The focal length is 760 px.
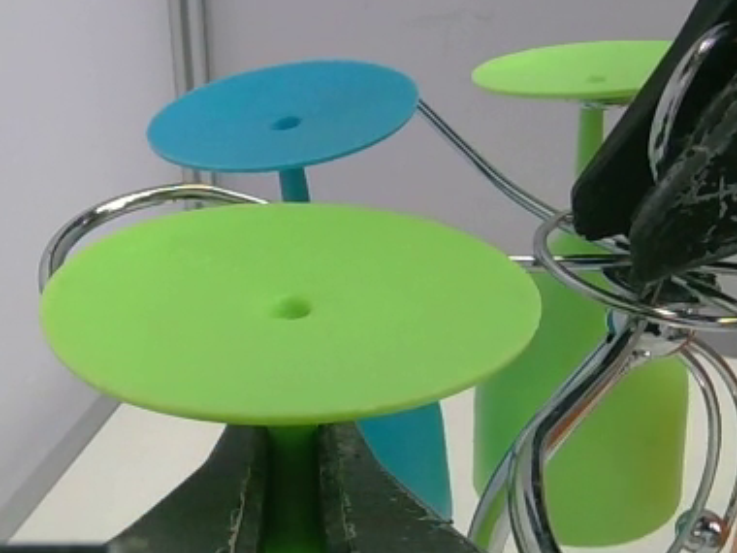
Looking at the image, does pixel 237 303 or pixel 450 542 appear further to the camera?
pixel 237 303

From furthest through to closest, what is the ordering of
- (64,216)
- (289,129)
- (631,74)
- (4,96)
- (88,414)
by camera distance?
(88,414) > (64,216) > (4,96) > (631,74) > (289,129)

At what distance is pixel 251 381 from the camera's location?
0.092 m

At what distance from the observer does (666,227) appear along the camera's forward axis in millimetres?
155

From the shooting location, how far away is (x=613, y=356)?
0.178 meters

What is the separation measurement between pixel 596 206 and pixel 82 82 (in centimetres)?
52.5

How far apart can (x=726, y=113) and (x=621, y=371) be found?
0.060 metres

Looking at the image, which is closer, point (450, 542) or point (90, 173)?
point (450, 542)

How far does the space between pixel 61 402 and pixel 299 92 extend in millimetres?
482

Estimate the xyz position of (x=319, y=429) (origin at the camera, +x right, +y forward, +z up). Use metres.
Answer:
(-0.008, 0.116, -0.024)

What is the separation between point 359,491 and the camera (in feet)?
0.315

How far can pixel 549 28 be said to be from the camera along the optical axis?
0.680 metres

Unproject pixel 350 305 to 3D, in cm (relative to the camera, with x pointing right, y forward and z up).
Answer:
(-0.3, 11.1, -0.4)

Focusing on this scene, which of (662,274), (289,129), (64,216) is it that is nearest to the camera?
(662,274)

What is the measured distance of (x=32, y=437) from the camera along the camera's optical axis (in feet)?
1.855

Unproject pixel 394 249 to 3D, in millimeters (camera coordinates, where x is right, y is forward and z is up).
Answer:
(4, 130, 4)

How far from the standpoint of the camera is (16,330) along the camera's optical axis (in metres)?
0.536

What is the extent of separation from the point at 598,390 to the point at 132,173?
23.11 inches

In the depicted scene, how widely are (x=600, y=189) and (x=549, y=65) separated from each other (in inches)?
3.86

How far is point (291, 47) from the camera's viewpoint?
2.405ft

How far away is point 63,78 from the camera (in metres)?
0.567

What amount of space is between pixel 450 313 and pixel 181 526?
0.048m

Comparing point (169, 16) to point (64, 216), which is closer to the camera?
point (64, 216)
